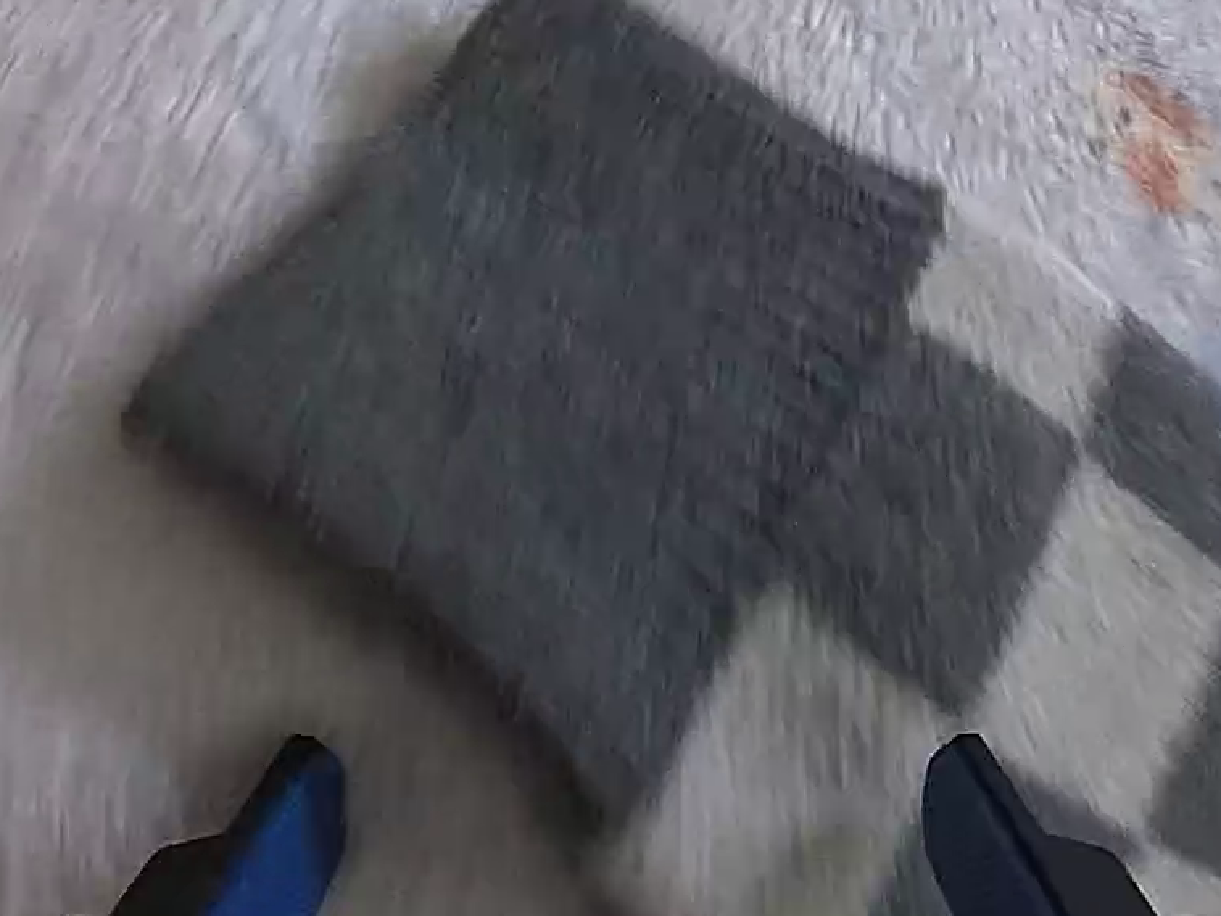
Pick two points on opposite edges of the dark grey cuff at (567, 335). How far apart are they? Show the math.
Real size ≈ 6.6 cm
Opposite edges: (361, 168), (785, 512)
Size in the image = sqrt((785 - 361)^2 + (512 - 168)^2) = 546 px
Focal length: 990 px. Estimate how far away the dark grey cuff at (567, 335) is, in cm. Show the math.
Depth = focal length * real size / size in the image = 990 * 6.6 / 546 = 12.0 cm
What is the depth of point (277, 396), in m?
0.10
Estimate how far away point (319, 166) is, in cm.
11.1
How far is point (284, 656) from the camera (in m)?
0.10
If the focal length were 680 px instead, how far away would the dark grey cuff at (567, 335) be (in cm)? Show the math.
Depth = focal length * real size / size in the image = 680 * 6.6 / 546 = 8.2 cm
